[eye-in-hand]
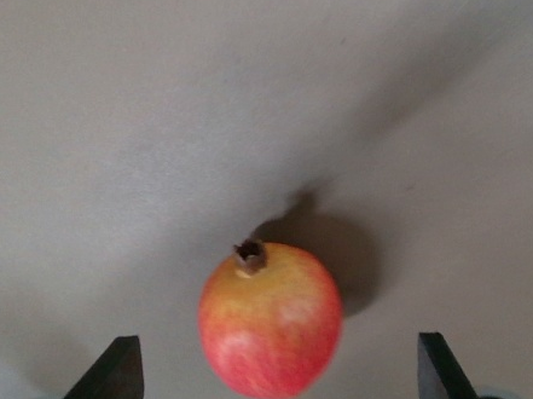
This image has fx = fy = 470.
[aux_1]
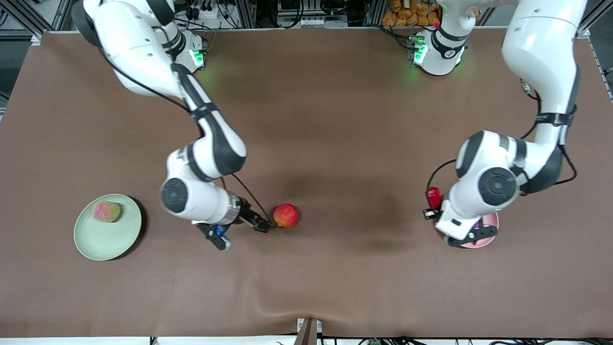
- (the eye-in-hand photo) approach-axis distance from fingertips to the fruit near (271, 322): 50 mm.
